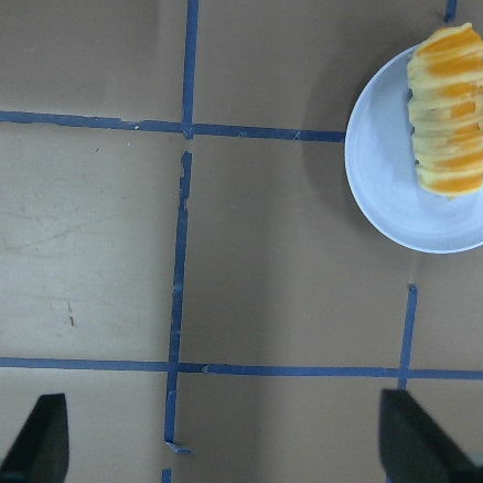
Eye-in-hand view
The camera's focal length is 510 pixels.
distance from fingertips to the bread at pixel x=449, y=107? 0.387 metres
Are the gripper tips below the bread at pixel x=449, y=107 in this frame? yes
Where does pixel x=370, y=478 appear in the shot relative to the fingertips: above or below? below
